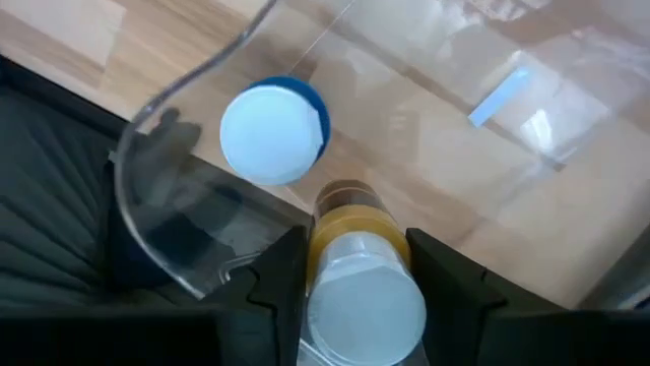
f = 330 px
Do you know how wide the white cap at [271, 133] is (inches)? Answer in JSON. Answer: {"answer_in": 1.0}
